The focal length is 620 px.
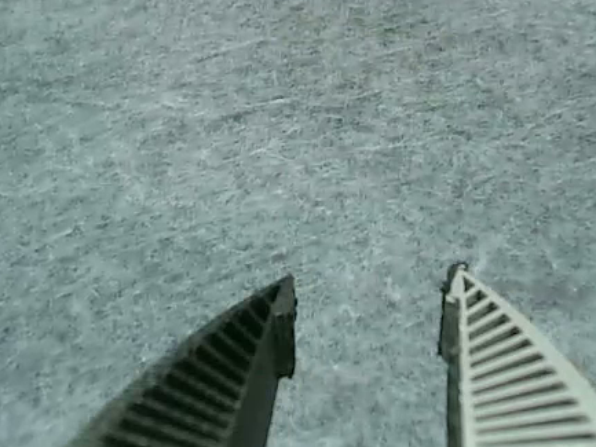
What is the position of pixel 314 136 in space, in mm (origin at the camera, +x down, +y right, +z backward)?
(-28, 5, -197)

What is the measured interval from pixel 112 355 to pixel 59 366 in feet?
0.050

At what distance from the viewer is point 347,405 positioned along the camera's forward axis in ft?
0.562

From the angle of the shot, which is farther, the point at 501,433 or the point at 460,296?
the point at 460,296

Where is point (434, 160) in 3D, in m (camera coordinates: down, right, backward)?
(-0.020, 0.042, -0.190)

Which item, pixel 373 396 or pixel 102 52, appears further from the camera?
pixel 102 52

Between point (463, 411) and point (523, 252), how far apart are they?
10.1 centimetres

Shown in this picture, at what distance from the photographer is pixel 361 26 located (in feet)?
0.681

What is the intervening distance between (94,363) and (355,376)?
75 mm

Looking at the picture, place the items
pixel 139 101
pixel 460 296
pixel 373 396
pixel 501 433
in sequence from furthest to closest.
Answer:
1. pixel 139 101
2. pixel 373 396
3. pixel 460 296
4. pixel 501 433

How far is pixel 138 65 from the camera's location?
8.41 inches

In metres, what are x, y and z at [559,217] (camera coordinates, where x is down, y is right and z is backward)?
(-0.002, 0.077, -0.180)

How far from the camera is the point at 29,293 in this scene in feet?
0.633

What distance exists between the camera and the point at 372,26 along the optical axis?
0.207 meters

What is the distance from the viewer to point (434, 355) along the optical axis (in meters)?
0.172

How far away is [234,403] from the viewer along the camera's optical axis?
0.319ft

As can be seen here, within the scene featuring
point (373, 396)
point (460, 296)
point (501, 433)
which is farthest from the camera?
point (373, 396)

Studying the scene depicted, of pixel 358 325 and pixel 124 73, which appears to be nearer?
pixel 358 325

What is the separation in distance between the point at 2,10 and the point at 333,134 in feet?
0.429

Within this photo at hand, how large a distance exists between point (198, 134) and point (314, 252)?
56 mm

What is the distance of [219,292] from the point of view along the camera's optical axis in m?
0.186

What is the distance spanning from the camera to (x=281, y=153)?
197 mm

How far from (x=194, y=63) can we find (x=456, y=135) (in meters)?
0.091
